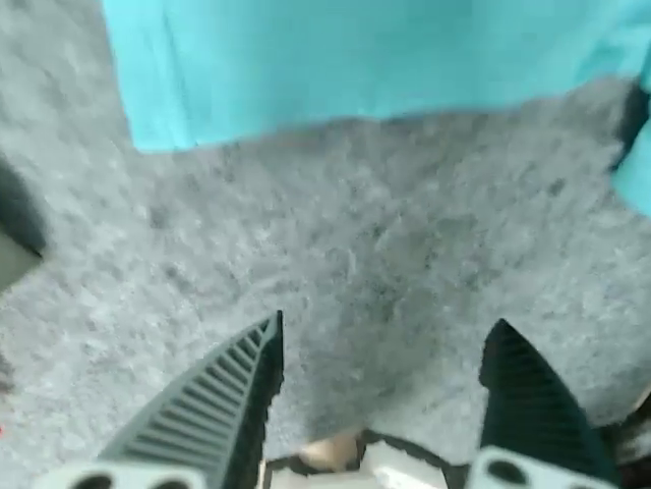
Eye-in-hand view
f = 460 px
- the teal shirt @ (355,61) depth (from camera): 0.14 metres
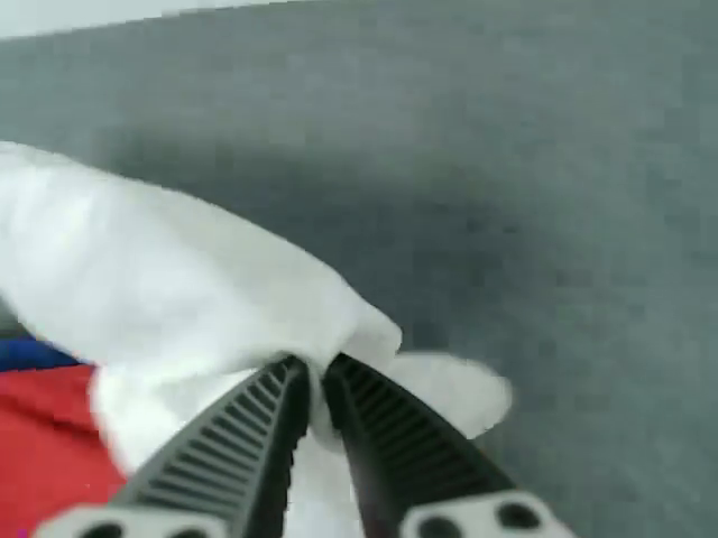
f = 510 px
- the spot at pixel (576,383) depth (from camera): 0.31 metres
